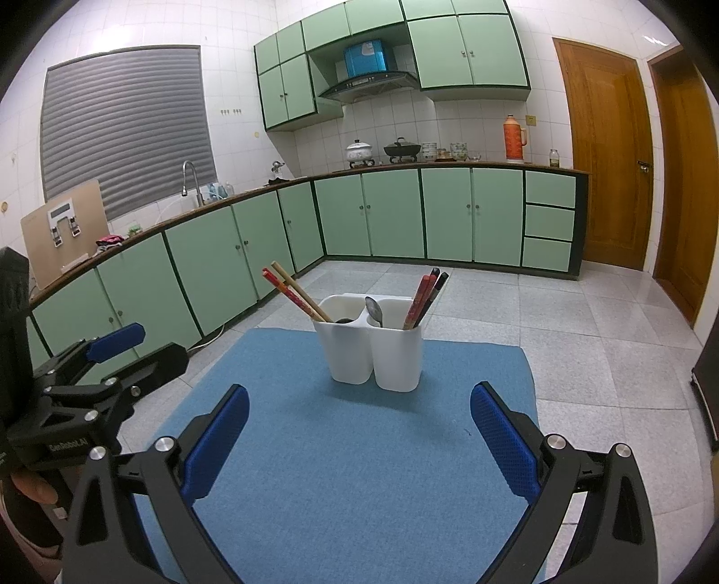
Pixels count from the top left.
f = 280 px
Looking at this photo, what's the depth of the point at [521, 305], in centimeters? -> 141.8 centimeters.
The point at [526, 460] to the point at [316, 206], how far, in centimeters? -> 244.2 centimeters.
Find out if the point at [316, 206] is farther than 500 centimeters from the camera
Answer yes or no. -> No.
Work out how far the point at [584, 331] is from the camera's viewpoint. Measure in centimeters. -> 110.0 centimeters.
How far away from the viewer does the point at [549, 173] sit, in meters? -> 1.313 meters.
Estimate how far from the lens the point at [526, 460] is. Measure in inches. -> 2.4 inches.
